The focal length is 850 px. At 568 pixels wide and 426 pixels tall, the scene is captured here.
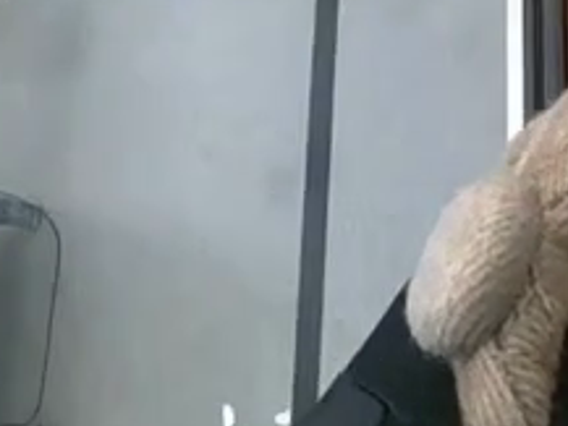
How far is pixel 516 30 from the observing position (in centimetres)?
44.1

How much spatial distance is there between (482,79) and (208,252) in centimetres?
83.5

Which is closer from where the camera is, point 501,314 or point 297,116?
point 501,314

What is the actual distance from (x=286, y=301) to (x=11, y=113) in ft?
5.28

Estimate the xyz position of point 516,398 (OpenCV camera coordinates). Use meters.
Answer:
(0.021, 0.016, 0.073)

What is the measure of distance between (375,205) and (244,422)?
1.845ft

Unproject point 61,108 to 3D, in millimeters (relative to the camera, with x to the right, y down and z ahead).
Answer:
(-698, -337, 2785)

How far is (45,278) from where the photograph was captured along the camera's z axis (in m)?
2.64

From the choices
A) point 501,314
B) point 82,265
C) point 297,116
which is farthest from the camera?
point 82,265

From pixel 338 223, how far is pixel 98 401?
0.93 m

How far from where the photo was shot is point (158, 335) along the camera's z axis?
2.17m

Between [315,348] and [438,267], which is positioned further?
[315,348]

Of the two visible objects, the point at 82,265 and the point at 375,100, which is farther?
the point at 82,265

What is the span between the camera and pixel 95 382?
7.635ft

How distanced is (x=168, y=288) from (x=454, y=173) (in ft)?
2.93

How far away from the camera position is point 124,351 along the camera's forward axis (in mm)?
2261

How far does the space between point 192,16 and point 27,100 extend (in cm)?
89.7

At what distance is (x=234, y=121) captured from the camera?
6.881ft

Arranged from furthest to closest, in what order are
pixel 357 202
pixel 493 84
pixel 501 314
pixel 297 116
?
pixel 297 116 > pixel 357 202 > pixel 493 84 > pixel 501 314

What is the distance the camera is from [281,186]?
192.5 cm

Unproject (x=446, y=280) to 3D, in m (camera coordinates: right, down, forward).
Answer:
(0.016, 0.007, 0.081)

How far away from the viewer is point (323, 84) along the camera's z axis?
1.88 m

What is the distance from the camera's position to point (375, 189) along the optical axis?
67.16 inches
